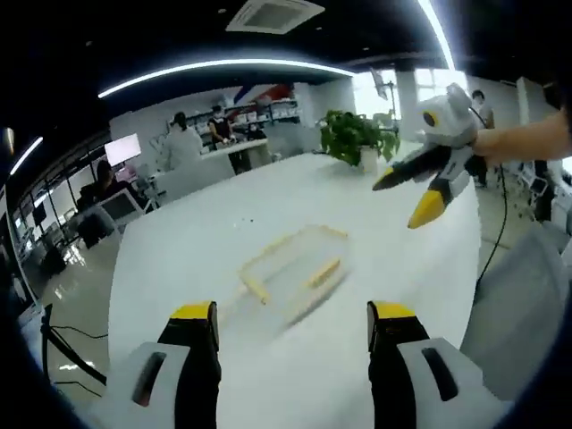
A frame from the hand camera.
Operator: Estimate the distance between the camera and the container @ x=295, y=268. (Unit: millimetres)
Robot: Roughly 364 millimeters.
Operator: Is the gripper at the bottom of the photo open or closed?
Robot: The gripper is open, with its two fingers well apart.
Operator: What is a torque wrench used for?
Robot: A torque wrench is used to tighten a bolt or nut to a set torque.
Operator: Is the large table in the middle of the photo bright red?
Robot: No, it's white.
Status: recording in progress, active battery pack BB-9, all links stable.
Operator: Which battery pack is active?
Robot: The active battery pack is BB-9.
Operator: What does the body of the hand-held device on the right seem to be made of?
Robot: It seems to be made of plastic.
